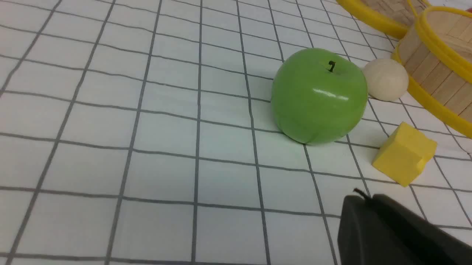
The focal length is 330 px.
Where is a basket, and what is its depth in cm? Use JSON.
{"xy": [435, 62], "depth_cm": 38.1}
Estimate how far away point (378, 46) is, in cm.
47.8
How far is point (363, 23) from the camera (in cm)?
51.7
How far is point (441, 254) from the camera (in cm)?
8.4
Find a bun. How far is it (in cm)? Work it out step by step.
Location: (385, 78)
Opposite edges: (381, 58), (392, 101)
Size in pixels = √((392 - 381)² + (101 - 58)²) = 44 px
Physical size ≈ 5.0 cm
Depth = focal length · physical size / size in pixels = 330 · 5.0 / 44 = 37.5 cm
